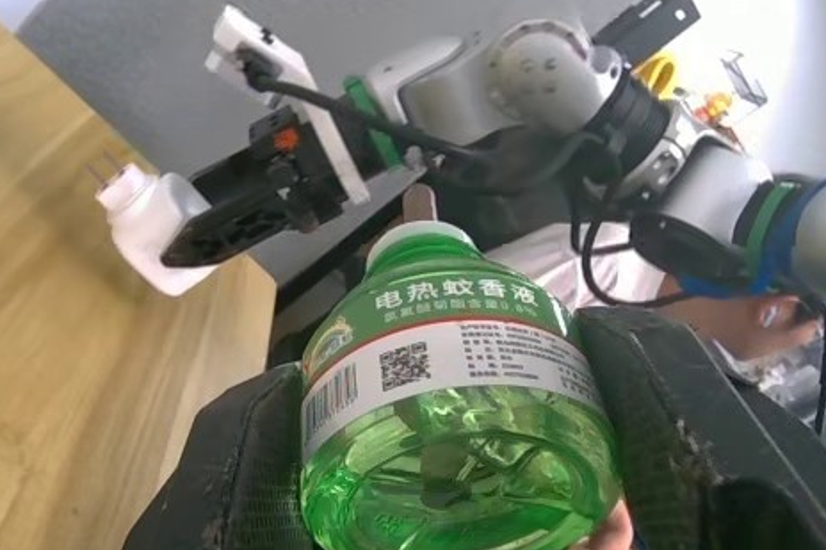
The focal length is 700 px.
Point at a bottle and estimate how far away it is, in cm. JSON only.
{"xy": [465, 463], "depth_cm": 8.7}
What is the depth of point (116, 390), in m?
0.34
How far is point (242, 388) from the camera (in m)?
0.09
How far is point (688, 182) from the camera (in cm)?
35.5
